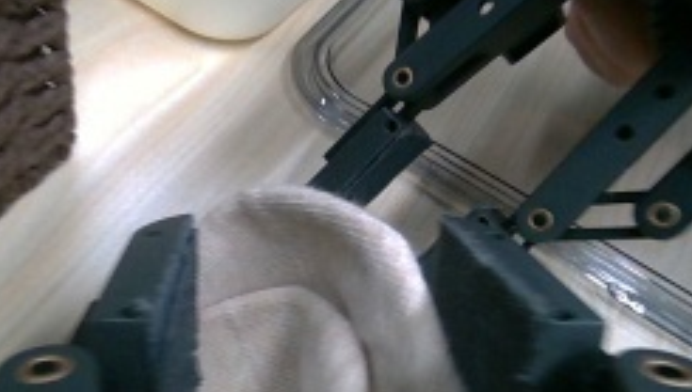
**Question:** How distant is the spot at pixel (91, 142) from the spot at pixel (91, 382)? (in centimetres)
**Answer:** 13.1 centimetres

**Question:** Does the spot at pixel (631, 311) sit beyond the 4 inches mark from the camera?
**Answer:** Yes

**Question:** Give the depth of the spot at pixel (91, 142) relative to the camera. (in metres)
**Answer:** 0.177 metres

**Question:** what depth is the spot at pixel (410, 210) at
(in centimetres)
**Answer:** 19.8 centimetres

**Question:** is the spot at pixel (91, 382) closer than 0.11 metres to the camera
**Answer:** Yes

